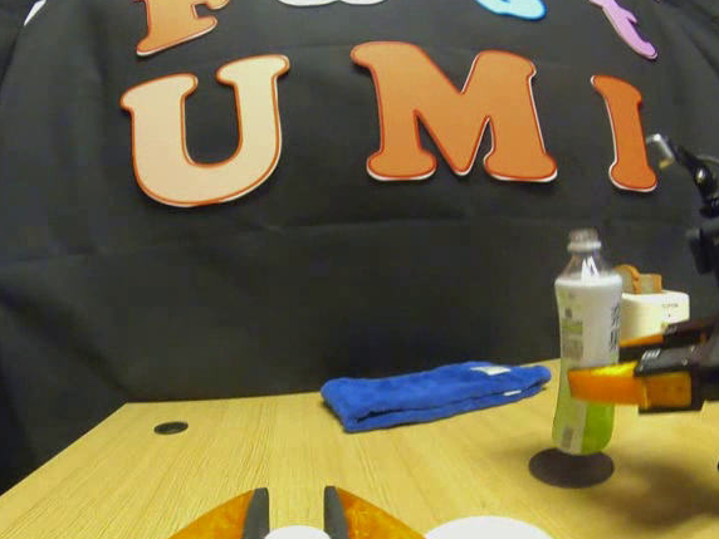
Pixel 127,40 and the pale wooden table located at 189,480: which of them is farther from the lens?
Of the pair pixel 127,40 and the pale wooden table located at 189,480, the one farther out is pixel 127,40.
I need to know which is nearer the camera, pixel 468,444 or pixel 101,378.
Between pixel 101,378 and pixel 468,444, the nearer to the camera turns out to be pixel 468,444.
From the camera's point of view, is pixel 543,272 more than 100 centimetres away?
No
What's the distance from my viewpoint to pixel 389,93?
From the lens, pixel 389,93 is about 65.0 centimetres away.
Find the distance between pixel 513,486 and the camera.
The camera sees pixel 513,486 at a depth of 31.9 centimetres.
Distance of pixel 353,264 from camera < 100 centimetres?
Yes
